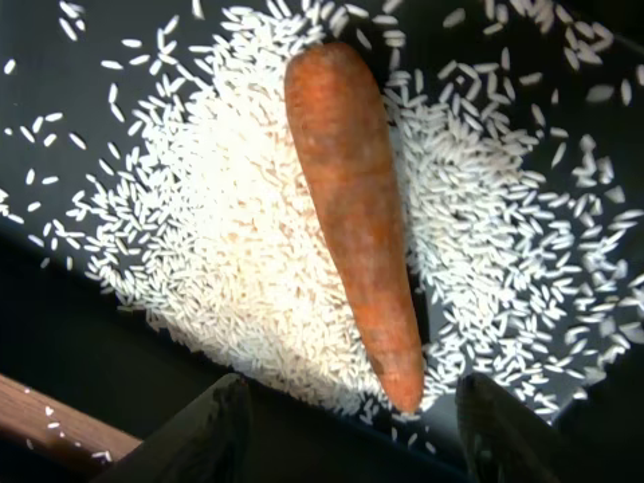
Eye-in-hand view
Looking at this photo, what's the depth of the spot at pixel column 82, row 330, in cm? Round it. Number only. 17
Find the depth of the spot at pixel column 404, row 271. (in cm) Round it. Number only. 14
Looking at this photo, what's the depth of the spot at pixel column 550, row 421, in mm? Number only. 161
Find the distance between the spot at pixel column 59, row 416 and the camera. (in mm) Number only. 217
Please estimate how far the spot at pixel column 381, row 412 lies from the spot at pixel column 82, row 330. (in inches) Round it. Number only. 5
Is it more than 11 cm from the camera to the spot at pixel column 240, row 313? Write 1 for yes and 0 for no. 1
